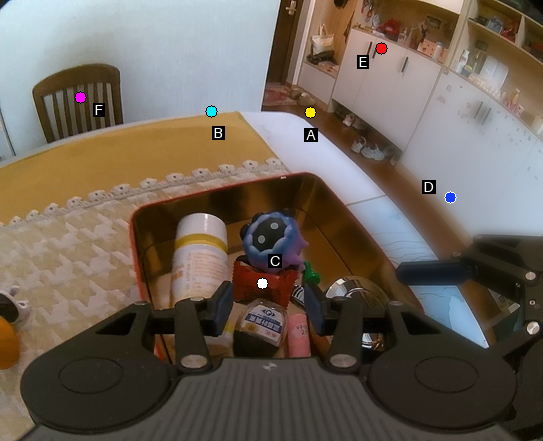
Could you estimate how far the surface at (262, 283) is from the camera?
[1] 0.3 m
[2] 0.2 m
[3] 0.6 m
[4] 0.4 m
[2] 0.2 m

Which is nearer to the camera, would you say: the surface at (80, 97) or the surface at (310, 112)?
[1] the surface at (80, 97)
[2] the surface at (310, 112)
[1] the surface at (80, 97)

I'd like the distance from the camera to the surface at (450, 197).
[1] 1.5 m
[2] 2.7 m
[1] 1.5 m

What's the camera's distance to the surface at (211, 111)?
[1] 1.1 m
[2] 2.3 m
[1] 1.1 m

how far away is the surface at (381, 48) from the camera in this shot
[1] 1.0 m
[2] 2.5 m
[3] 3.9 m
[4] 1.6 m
[4] 1.6 m

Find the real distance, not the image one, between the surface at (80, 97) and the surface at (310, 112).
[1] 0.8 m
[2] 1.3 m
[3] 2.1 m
[3] 2.1 m

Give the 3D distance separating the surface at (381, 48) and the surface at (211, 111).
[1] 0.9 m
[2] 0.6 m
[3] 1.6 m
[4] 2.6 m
[3] 1.6 m

